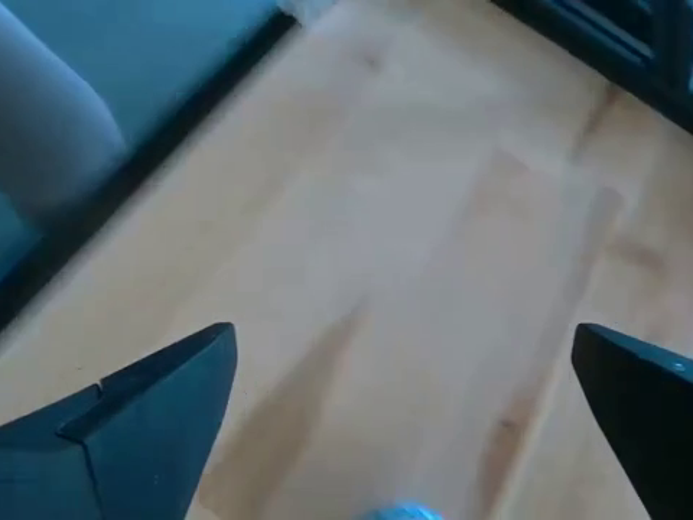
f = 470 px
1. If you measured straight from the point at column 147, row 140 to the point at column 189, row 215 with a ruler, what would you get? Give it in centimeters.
4.6
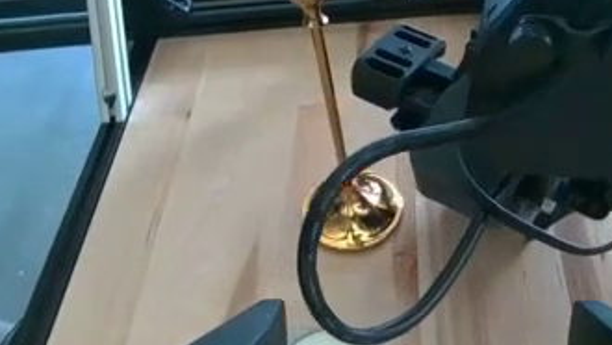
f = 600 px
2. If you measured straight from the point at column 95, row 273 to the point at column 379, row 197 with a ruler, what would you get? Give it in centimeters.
19.2
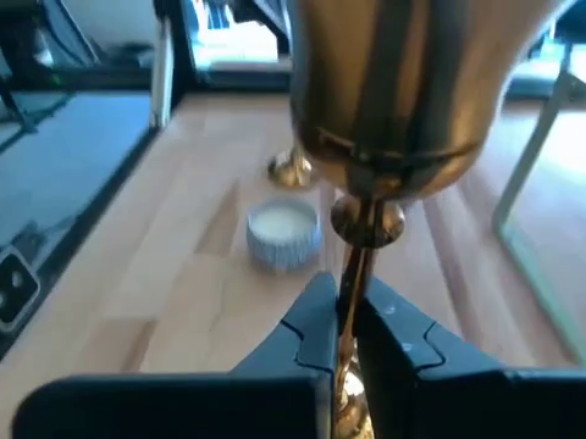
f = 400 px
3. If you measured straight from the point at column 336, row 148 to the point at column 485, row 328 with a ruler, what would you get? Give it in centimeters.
26.5
